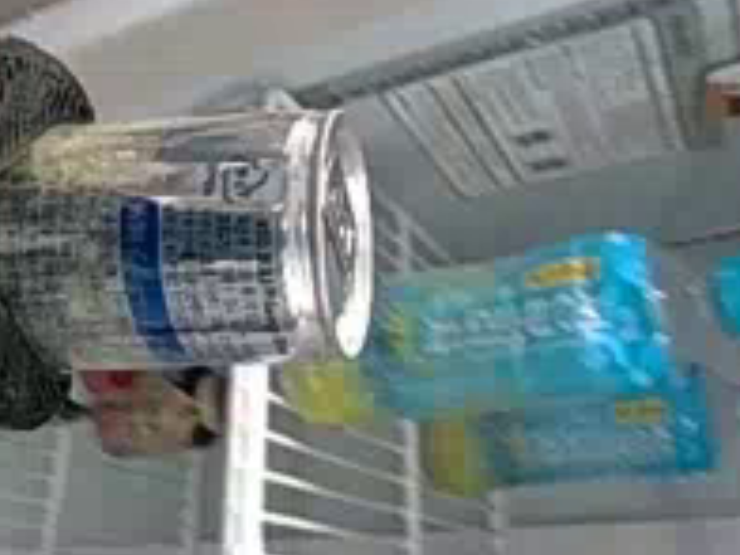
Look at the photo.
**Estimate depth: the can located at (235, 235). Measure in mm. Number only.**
152

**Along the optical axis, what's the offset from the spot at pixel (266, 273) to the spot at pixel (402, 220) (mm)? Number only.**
391

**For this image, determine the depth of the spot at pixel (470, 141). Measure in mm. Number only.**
488

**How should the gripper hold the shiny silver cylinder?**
Firmly around its side, without crushing it.

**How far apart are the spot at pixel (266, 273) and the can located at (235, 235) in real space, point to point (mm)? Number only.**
9

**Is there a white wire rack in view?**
Yes, there is a white wire rack in the lower part of the photo.

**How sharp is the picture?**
Blurry and low in detail.

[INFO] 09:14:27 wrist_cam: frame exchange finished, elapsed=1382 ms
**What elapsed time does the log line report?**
1382 ms

